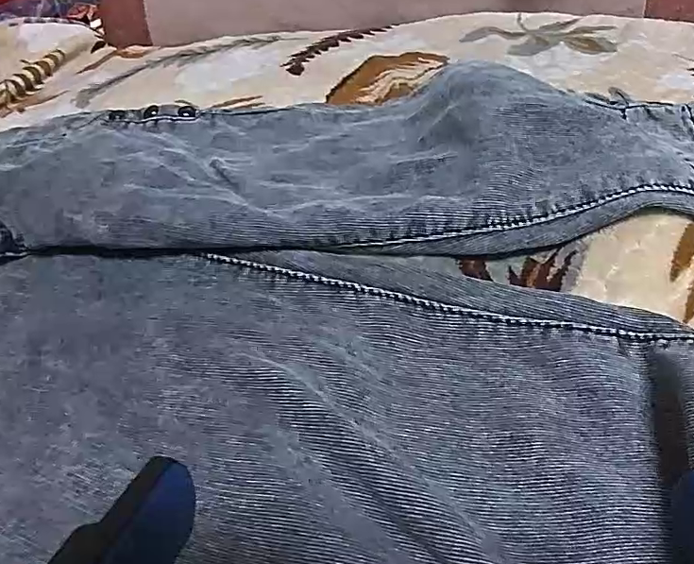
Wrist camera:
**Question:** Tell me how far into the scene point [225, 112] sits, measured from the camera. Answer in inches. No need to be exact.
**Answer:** 17

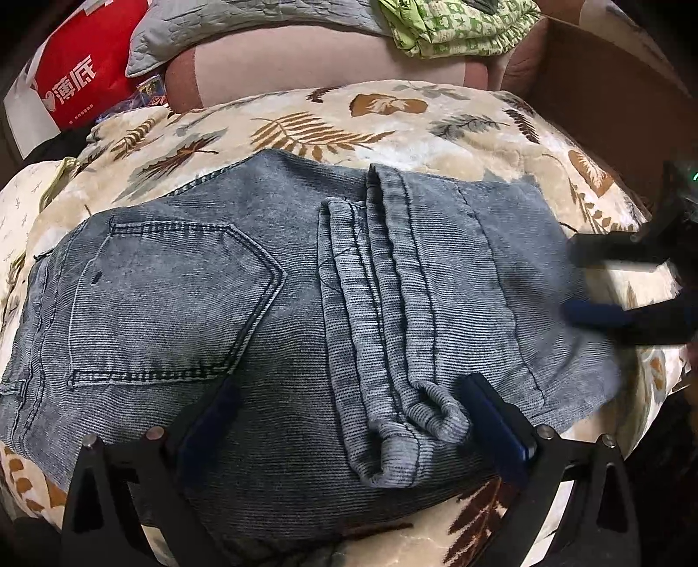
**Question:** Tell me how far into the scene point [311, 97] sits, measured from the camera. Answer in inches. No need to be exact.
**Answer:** 14

